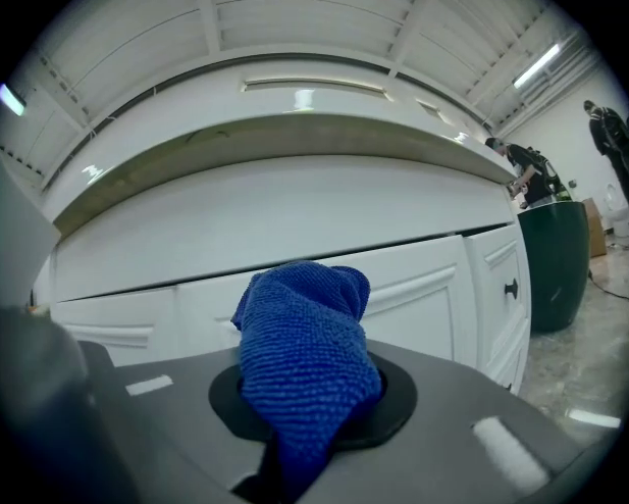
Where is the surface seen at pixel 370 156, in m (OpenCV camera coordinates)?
(0.058, -0.098, 0.139)

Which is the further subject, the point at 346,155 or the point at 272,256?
the point at 346,155

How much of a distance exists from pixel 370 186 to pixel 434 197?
87mm

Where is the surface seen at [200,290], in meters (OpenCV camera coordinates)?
(-0.082, 0.027, 0.094)

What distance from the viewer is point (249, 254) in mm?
104

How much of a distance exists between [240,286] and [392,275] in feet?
0.386

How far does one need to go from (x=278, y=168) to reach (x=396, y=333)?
0.169 m

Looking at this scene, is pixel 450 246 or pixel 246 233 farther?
pixel 450 246

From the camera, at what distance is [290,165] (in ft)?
0.399

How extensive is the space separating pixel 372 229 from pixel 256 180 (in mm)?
104

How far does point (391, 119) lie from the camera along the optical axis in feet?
0.340

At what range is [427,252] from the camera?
12.7cm

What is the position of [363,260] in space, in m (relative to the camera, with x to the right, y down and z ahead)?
(0.038, 0.007, 0.116)

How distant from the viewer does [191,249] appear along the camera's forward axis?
0.097 meters

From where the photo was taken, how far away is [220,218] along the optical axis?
0.344ft

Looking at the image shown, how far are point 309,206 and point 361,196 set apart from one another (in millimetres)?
48

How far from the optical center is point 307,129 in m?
0.101

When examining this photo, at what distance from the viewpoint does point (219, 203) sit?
0.106 metres

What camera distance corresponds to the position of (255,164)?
11.7 cm

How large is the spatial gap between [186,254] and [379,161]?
0.638ft

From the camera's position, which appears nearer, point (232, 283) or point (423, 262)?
point (232, 283)
